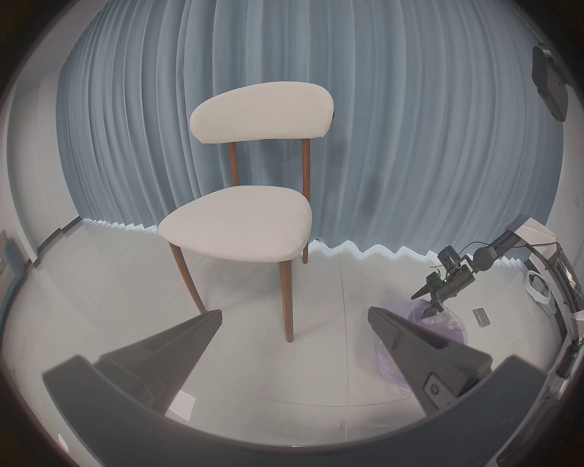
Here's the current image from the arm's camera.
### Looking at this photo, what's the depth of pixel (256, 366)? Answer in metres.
Maybe 0.425 metres.

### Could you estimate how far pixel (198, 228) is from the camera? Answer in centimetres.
Maybe 32.5 centimetres.

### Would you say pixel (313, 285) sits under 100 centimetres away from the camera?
Yes.

